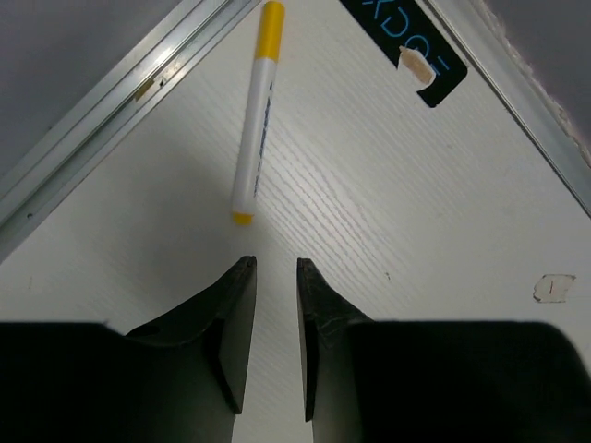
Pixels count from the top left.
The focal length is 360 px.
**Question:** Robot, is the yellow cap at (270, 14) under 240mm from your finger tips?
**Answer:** Yes

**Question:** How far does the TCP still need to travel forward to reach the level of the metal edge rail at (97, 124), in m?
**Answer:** 0.105m ahead.

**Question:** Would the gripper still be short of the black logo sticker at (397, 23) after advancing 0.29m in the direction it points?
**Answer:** No

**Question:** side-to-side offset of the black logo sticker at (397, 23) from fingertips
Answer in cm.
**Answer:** Close to 6.9cm right.

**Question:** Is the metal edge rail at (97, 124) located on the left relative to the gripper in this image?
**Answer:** Yes

